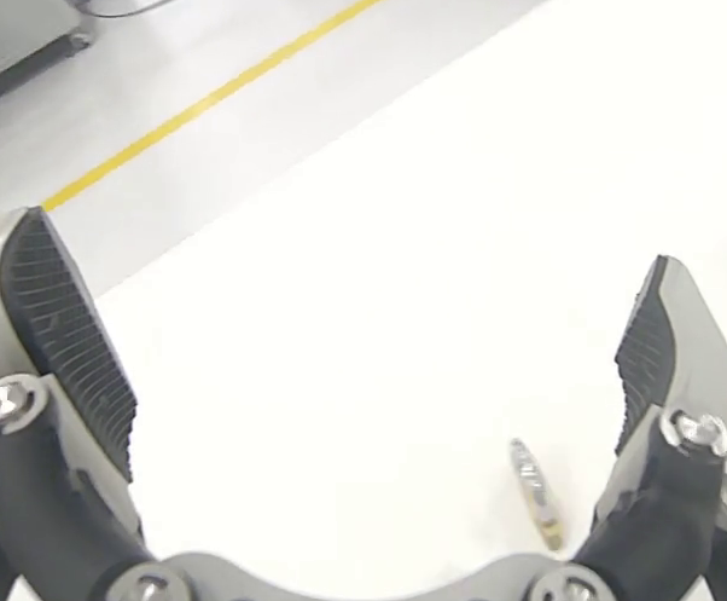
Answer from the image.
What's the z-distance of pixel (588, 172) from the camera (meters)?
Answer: The depth is 0.40 metres.
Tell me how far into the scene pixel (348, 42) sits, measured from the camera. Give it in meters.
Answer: Around 2.01 metres.
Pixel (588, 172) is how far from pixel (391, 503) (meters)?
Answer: About 0.26 metres apart.
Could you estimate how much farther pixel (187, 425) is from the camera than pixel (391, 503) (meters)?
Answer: Estimated 0.07 metres.
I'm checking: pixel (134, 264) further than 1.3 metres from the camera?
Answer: Yes.
